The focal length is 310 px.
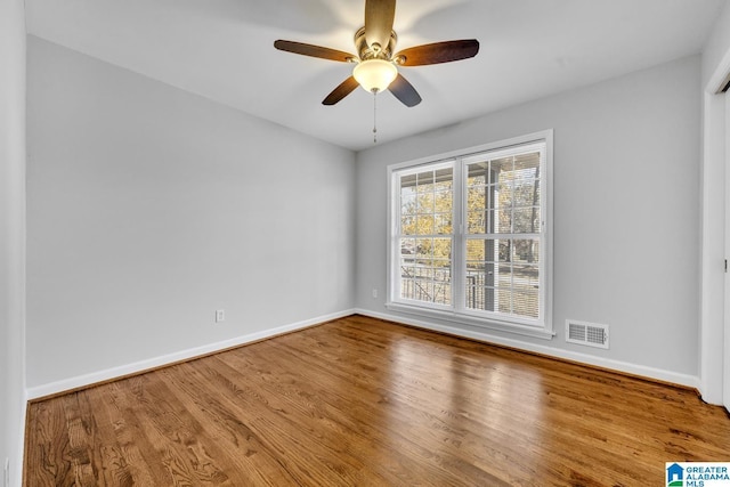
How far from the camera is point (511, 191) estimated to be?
339cm

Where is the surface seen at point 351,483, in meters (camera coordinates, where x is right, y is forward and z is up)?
(-0.06, 1.48, -1.13)

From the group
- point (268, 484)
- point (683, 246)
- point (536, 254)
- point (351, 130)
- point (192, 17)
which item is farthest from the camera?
point (351, 130)

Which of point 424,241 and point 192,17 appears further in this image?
point 424,241

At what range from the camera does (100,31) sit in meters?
2.17

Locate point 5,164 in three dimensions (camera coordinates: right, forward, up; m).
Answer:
(-1.30, 1.13, 0.28)

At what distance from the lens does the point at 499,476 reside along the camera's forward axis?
151cm

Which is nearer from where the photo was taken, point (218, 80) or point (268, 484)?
point (268, 484)

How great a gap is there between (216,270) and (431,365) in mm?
2320

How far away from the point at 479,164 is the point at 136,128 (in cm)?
343

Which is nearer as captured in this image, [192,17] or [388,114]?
[192,17]

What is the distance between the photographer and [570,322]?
2959 millimetres

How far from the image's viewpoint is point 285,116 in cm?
358

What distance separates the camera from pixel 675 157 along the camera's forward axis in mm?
2480

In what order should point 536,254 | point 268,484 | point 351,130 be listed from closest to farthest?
point 268,484, point 536,254, point 351,130

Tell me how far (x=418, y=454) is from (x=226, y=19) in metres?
2.87

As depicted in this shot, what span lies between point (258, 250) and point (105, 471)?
7.51 feet

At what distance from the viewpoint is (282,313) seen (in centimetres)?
385

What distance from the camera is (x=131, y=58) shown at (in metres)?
2.48

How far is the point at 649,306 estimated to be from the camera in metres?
2.59

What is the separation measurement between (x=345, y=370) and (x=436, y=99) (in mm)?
2735

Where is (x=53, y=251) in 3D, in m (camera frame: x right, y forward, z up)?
(-2.27, 2.28, -0.06)

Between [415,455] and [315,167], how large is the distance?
352 cm
